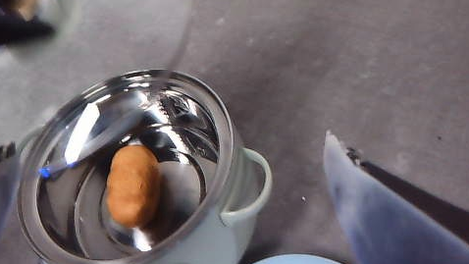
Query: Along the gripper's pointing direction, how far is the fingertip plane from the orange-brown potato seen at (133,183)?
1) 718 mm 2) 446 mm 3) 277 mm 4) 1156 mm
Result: 3
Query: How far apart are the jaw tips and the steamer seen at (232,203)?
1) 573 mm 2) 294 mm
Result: 2
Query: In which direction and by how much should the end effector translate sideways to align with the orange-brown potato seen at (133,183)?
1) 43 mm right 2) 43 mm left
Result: 2
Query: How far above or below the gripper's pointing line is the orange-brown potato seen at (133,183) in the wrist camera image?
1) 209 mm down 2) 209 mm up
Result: 1
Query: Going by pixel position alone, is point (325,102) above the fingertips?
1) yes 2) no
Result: 1
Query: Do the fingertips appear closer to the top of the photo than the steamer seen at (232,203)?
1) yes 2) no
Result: 1
